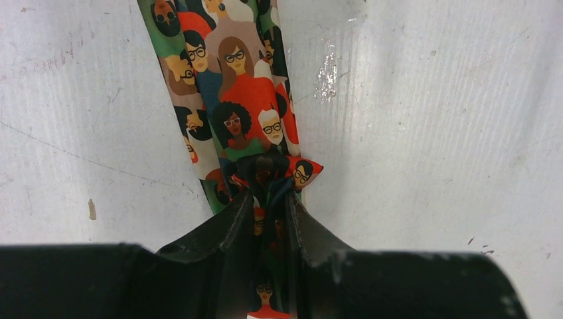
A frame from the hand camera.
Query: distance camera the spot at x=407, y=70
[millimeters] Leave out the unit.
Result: 142
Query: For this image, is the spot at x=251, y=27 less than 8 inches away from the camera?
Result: yes
